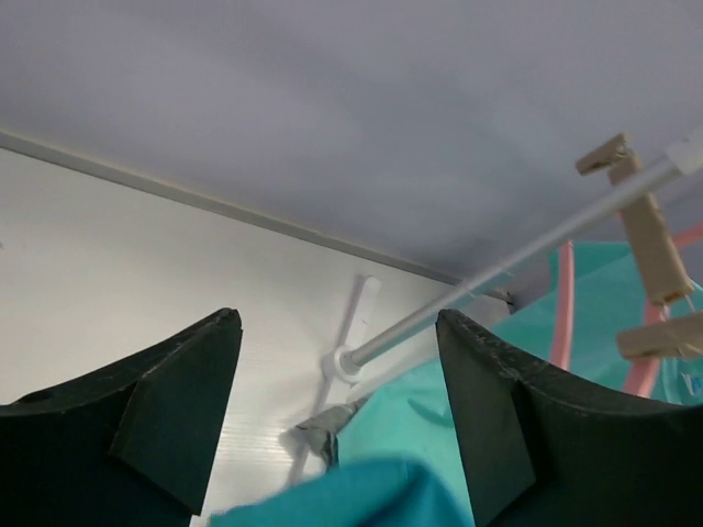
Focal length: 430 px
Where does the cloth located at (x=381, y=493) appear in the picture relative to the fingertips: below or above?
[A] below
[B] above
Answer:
A
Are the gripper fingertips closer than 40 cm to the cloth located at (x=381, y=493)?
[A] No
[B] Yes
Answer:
B
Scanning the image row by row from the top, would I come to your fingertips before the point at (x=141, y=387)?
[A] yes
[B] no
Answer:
A
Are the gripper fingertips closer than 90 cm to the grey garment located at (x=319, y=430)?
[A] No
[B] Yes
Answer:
B
